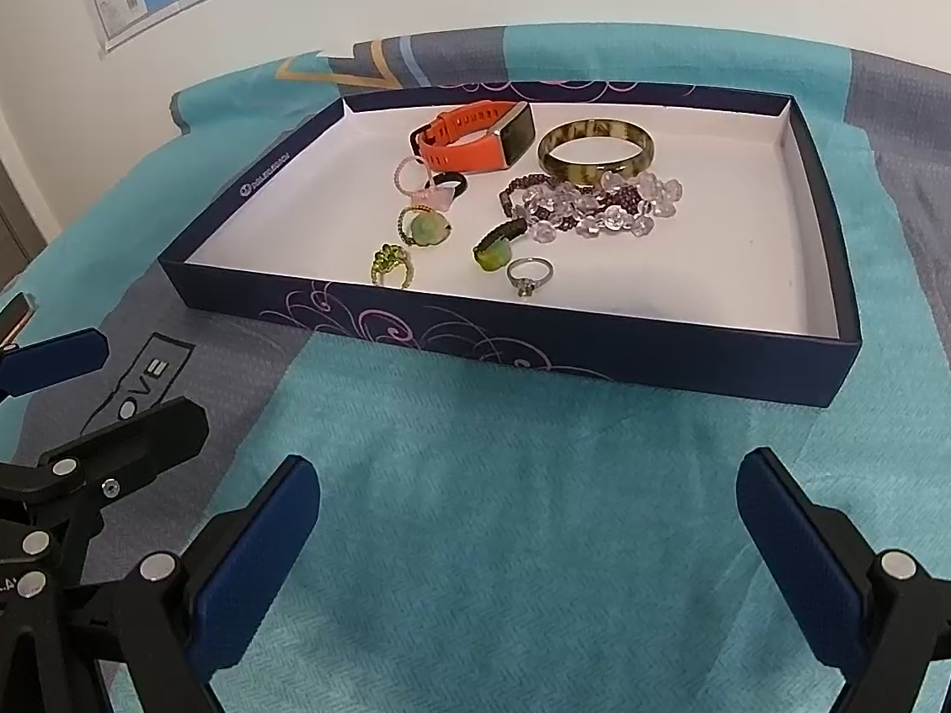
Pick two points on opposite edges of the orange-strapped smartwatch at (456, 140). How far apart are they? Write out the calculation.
True size ≈ 6.9 cm
Edge pixels: (411, 146), (534, 130)
Size in the image = √((534 − 411)² + (146 − 130)²) = 124 px
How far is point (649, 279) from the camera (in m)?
0.196
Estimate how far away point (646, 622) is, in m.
0.111
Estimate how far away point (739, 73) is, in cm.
30.6
